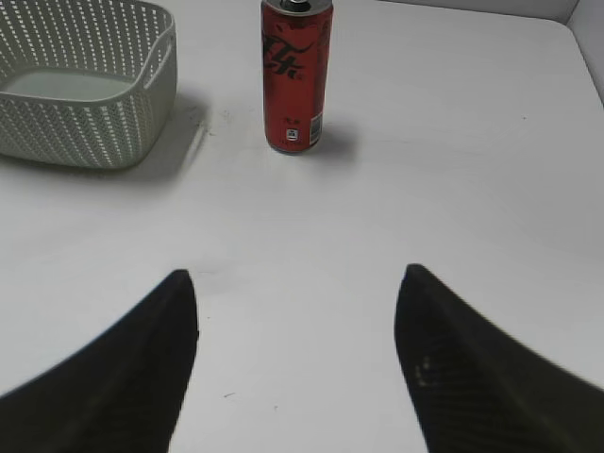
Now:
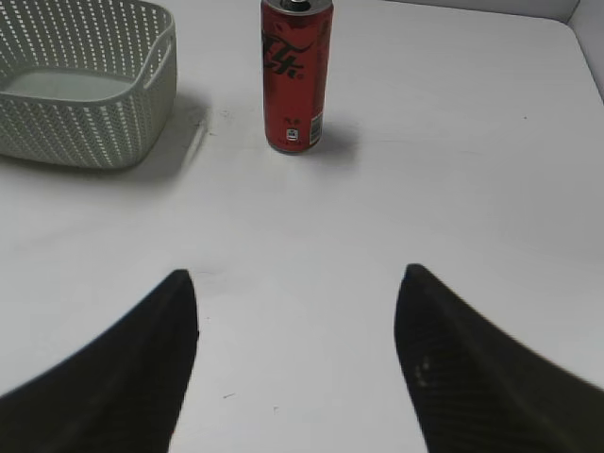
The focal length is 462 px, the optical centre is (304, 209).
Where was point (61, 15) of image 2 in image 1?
[62, 15]
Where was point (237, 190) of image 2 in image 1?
[237, 190]
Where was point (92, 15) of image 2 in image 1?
[93, 15]
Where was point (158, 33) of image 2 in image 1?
[158, 33]
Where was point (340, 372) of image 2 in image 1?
[340, 371]
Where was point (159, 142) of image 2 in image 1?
[159, 142]
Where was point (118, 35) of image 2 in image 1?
[118, 35]
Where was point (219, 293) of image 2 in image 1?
[219, 293]
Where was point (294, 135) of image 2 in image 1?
[294, 135]
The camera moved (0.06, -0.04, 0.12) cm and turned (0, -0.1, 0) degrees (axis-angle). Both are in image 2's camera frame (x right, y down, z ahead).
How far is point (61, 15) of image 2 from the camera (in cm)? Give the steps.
In image 1: (62, 15)
Lens distortion: small
With the camera's turn undone = (62, 15) rotated by (0, 0.1, 0) degrees = (63, 15)
Disparity in x = 63 - 61 = 2 px, too small to triangulate
Depth ~ 44.9 cm
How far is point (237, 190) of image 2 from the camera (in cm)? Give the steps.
In image 1: (237, 190)
Lens distortion: small
With the camera's turn undone = (237, 190) rotated by (0, 0.1, 0) degrees = (238, 190)
Disparity in x = 238 - 237 = 1 px, too small to triangulate
Depth ~ 40.3 cm
